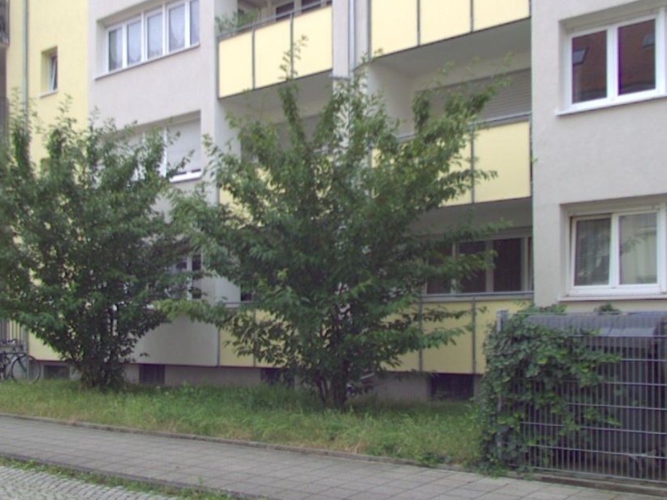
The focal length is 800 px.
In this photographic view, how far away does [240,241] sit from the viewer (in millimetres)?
10755

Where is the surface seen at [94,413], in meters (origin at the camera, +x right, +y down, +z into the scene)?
(-3.53, 2.32, 11.32)

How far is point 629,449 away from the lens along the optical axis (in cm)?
724

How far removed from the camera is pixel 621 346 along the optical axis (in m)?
7.26

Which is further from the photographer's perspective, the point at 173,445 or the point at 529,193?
the point at 529,193

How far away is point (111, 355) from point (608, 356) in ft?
32.6

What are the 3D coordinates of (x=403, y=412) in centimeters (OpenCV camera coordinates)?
(99, 229, 1167)

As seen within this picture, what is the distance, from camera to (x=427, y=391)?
1400cm

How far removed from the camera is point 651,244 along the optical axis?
12.6 metres

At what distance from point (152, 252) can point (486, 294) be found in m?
6.45

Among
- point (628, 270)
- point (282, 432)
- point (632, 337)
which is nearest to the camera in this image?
point (632, 337)

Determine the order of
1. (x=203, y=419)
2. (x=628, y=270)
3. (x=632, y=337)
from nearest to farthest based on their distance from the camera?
1. (x=632, y=337)
2. (x=203, y=419)
3. (x=628, y=270)

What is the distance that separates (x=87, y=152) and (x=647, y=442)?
1125cm

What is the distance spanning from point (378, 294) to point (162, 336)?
771 centimetres

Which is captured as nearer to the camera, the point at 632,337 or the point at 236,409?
the point at 632,337

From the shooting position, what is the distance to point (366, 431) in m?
9.16

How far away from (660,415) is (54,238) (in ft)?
33.3

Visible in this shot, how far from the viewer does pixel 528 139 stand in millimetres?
13213

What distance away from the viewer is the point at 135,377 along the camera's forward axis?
17990mm

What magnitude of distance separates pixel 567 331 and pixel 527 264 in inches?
300

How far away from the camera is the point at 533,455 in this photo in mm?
7624

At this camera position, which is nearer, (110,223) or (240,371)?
(110,223)

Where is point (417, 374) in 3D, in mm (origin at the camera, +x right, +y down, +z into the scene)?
(1153, 1719, 11417)
